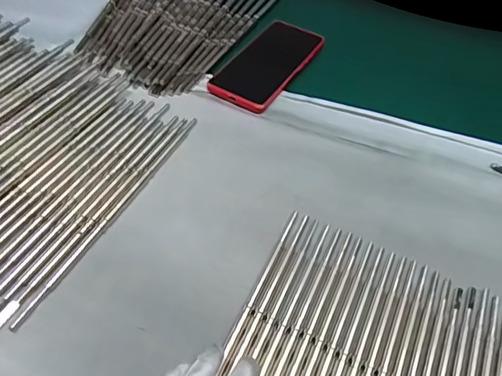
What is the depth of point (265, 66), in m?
0.568
